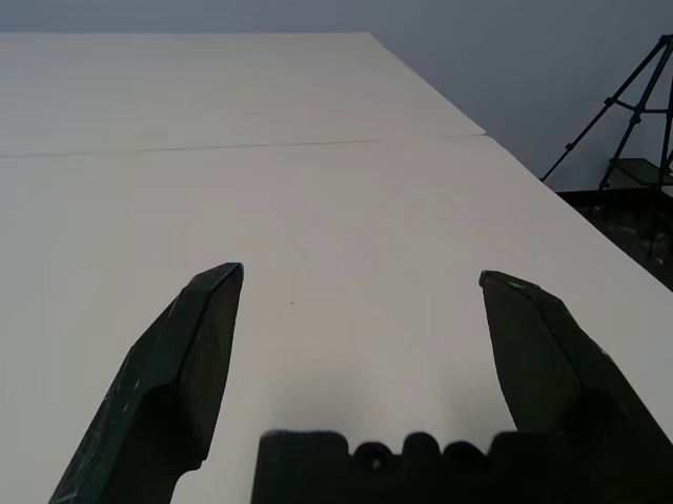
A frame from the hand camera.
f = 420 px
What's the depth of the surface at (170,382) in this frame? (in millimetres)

71 mm

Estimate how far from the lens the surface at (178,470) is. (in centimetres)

7.9 cm

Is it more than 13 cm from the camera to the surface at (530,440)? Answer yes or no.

No

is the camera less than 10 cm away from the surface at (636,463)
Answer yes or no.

Yes

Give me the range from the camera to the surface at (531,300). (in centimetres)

9.7 cm

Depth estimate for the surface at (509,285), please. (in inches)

4.2 in

